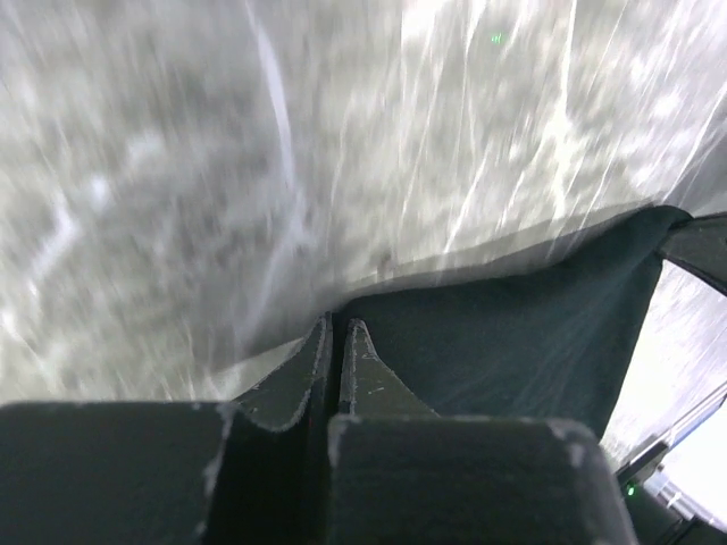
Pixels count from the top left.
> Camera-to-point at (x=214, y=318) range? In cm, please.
13 cm
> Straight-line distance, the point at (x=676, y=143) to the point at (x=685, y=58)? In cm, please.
5 cm
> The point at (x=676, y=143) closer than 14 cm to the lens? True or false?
false
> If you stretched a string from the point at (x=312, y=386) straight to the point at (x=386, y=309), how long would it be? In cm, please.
8 cm
